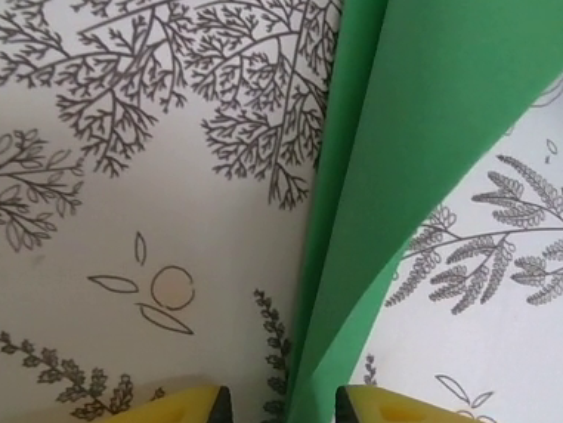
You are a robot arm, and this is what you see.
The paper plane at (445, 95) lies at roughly 9.7 centimeters from the camera.
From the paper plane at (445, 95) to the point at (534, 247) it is 6.3 centimeters.
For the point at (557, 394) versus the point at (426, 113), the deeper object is the point at (557, 394).
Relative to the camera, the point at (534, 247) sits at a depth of 14.2 centimeters.
